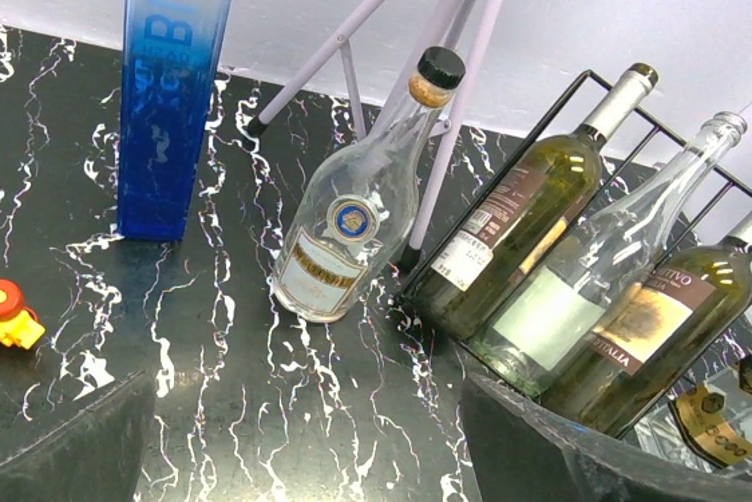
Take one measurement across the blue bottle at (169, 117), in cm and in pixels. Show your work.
Actual size ≈ 5.8 cm
Edges: (122, 115), (206, 119)
Size in pixels = √((206 - 122)² + (119 - 115)²) = 84 px
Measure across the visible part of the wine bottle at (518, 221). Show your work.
Actual size ≈ 28.9 cm
Edges: (434, 319), (651, 68)
Size in pixels = √((651 - 434)² + (319 - 68)²) = 332 px
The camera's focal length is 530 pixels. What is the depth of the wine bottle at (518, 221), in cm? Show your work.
Distance from the camera = focal length × actual size / size in pixels = 530 × 28.9 / 332 = 46.1 cm
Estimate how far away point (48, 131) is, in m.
0.51
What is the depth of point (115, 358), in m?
0.42
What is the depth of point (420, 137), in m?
0.35
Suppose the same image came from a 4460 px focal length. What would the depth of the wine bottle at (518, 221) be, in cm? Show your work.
Distance from the camera = focal length × actual size / size in pixels = 4460 × 28.9 / 332 = 388.2 cm
